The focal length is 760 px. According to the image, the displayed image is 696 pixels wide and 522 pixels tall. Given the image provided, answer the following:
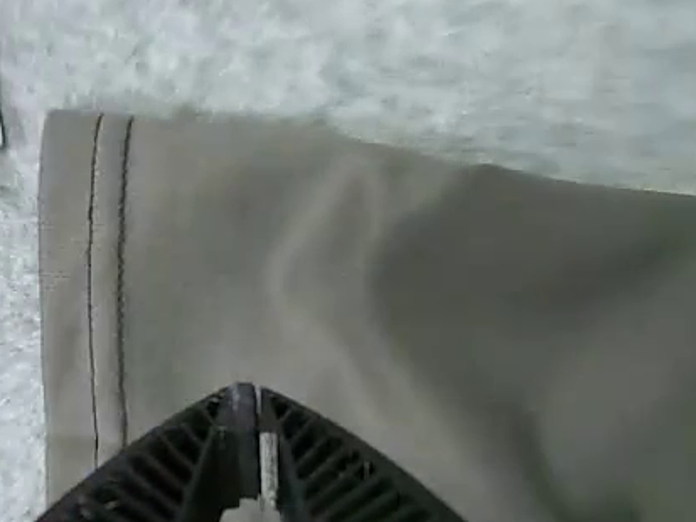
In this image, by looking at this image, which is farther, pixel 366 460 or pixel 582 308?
pixel 582 308

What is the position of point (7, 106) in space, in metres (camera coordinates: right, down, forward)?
(-0.077, -0.035, 0.169)

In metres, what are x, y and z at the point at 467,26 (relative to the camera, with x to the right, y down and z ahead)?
(0.027, -0.054, 0.180)

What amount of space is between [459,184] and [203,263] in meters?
0.06

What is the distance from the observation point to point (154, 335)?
0.546 feet

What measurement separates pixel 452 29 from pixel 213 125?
59 mm

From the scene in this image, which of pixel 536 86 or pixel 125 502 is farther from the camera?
pixel 536 86

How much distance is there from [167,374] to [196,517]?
7.0 centimetres

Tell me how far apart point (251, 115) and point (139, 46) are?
2.9cm

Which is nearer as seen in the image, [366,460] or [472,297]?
[366,460]

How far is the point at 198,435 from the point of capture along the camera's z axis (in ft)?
0.38

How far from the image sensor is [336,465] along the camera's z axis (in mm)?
106

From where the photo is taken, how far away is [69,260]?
0.555ft

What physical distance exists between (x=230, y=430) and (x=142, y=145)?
3.02 inches

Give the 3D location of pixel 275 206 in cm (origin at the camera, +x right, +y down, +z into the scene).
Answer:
(-1.5, -1.2, 16.3)

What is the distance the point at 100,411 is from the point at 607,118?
0.14 metres

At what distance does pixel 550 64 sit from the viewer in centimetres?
18.3

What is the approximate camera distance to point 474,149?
183mm

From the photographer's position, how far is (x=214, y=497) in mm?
113

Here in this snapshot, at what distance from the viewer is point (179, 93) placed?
0.17m

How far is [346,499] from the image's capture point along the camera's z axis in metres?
0.10
